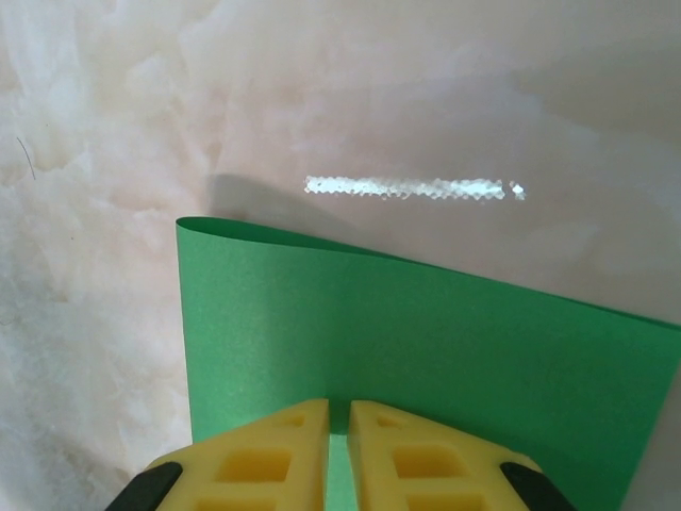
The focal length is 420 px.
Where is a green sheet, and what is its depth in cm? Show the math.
Location: (296, 318)
Opposite edges: (184, 325), (658, 411)
Span in the image = sqrt((658 - 184)^2 + (411 - 325)^2) = 482 px
Real span ≈ 9.9 cm
Depth = focal length * real span / span in the image = 420 * 9.9 / 482 = 8.6 cm
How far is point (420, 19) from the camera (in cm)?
6.5
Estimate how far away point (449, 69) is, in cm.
6.5
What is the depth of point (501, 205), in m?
0.066
